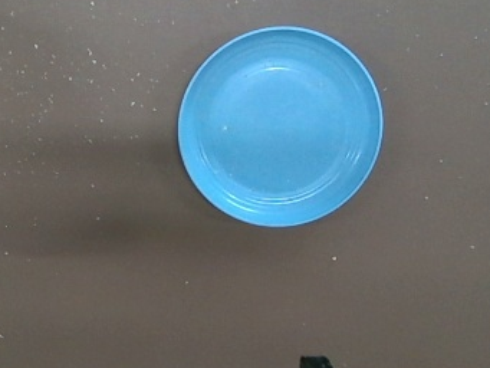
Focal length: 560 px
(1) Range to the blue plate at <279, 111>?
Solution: 55.4 centimeters
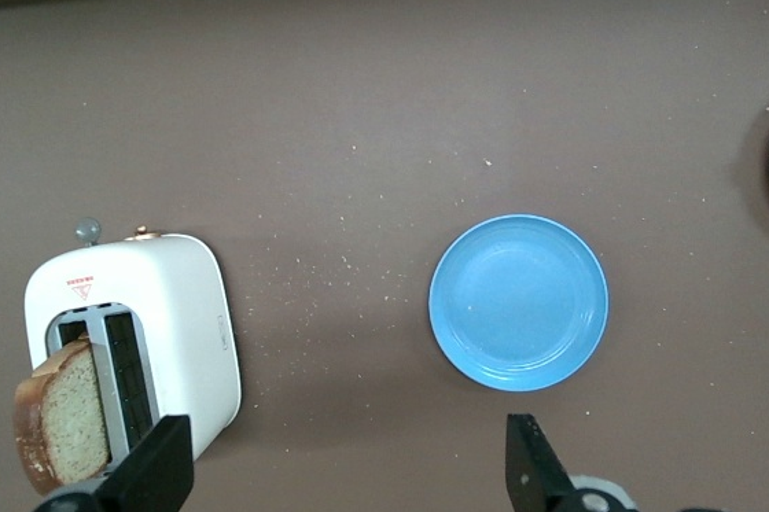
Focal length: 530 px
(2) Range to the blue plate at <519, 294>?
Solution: 60.5 centimeters
